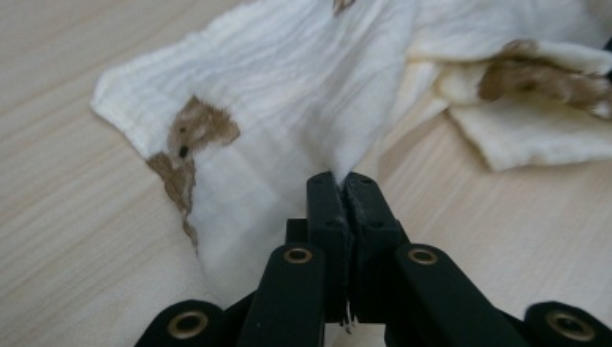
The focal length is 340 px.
Relative to the camera, the cloth at 290,91 sits at a depth of 0.161 m.
The real-world distance between point 337,282 and the cloth at 290,91 is approximately 0.106 m.
Looking at point 585,78 and point 337,282, the one further back is point 585,78.
The camera sees point 378,168 at a depth of 0.145 m.
The range from the camera to point 494,95 is 0.135 m.
Measured from the camera, point 589,292 is 0.122 m away.
